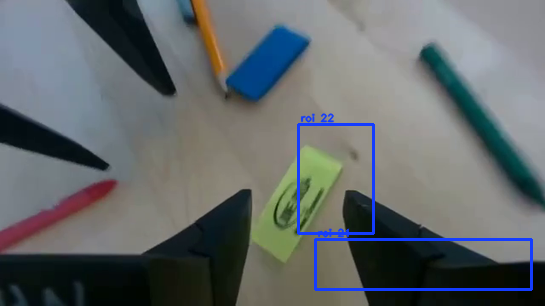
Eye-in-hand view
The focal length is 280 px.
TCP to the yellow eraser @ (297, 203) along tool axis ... 15 millimetres
